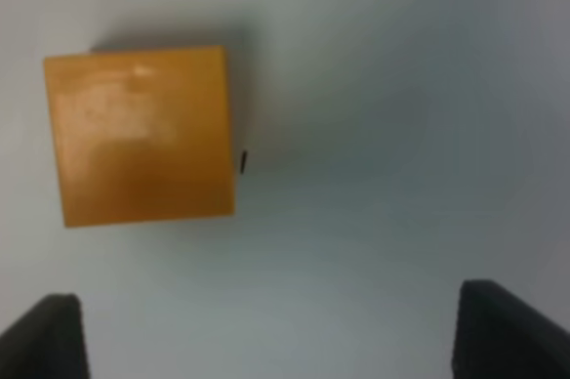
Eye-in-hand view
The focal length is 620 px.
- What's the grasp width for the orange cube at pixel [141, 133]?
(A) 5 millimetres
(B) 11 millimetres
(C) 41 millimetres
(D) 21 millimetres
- C
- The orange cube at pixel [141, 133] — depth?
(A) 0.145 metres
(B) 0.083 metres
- A
